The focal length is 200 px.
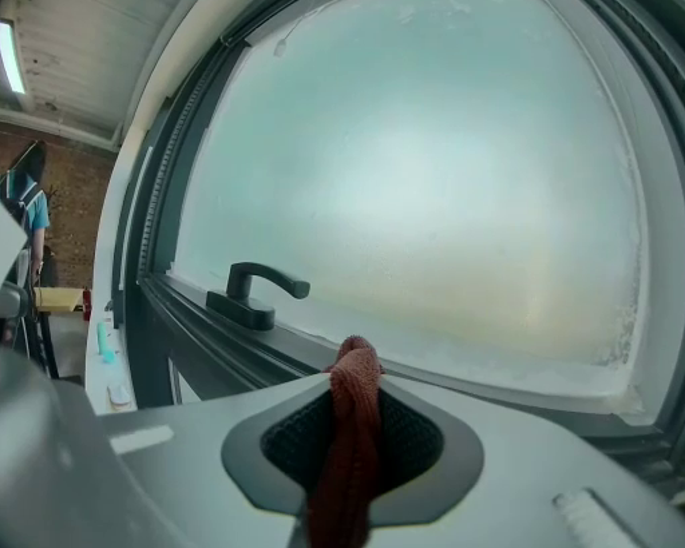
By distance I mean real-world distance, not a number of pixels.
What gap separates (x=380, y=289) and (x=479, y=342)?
87 mm

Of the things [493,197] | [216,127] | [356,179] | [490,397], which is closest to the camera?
[490,397]

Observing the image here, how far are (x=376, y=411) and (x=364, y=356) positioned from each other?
0.087 ft

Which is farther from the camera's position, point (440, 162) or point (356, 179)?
point (356, 179)

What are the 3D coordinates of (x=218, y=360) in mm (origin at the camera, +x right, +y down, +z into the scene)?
(-103, 70, 147)

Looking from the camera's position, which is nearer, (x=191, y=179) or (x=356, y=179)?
(x=356, y=179)

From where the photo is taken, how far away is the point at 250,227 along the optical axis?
261 mm

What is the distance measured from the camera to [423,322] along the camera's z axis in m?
0.144

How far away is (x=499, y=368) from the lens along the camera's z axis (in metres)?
0.112

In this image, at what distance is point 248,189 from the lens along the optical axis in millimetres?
277

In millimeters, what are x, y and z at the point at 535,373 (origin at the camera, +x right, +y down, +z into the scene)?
(135, 71, 97)

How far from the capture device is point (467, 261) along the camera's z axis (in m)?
0.132

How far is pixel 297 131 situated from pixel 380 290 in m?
0.234

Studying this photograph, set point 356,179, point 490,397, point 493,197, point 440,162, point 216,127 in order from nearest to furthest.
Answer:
point 490,397
point 493,197
point 440,162
point 356,179
point 216,127

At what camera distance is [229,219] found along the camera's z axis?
0.297m

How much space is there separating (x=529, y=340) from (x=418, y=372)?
85 mm

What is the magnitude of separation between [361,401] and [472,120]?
22.4 centimetres

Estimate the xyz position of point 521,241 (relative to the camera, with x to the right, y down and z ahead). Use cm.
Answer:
(12.7, -2.4, 11.3)

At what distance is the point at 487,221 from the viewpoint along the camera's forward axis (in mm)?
126

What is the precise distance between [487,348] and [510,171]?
0.448ft

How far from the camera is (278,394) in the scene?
0.076 meters

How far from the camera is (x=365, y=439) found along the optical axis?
0.084 m

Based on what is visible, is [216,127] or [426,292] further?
[216,127]
